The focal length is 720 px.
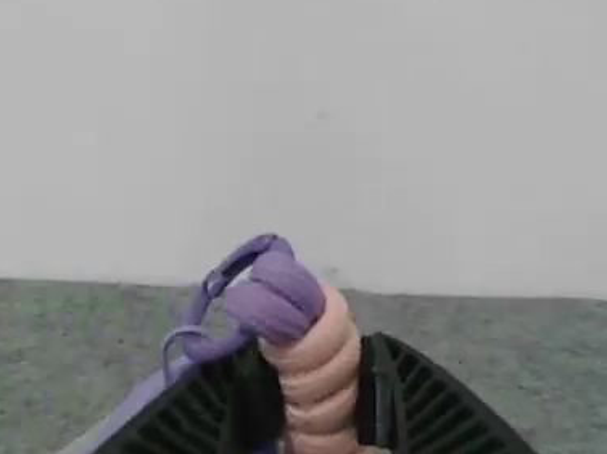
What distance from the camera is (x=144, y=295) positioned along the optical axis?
47.6 cm

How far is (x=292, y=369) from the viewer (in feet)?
0.385

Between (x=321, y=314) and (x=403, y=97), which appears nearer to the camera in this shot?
(x=321, y=314)

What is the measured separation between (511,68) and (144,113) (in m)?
0.236

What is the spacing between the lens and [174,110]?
0.453 metres

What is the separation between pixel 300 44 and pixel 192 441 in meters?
0.373

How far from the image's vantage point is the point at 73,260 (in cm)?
48.8

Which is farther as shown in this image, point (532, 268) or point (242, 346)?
point (532, 268)

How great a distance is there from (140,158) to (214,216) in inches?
2.38

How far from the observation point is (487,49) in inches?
18.05

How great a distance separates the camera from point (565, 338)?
47.0 cm

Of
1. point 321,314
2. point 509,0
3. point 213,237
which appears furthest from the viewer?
point 213,237

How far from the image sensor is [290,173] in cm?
48.1

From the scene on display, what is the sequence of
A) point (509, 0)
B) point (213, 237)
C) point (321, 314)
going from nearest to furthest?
point (321, 314)
point (509, 0)
point (213, 237)

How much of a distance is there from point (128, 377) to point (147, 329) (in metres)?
0.046

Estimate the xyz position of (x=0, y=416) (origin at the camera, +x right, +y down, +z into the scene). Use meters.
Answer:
(-0.144, 0.091, 0.367)

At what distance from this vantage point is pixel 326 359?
0.118 meters

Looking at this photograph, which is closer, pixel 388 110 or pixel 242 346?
pixel 242 346

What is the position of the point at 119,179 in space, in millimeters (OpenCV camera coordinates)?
(-114, -30, 467)

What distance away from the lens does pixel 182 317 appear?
45.6cm

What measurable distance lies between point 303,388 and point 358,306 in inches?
14.72

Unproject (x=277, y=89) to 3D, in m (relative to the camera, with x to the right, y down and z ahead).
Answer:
(-0.016, -0.086, 0.455)

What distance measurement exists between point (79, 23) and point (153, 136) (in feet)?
0.250
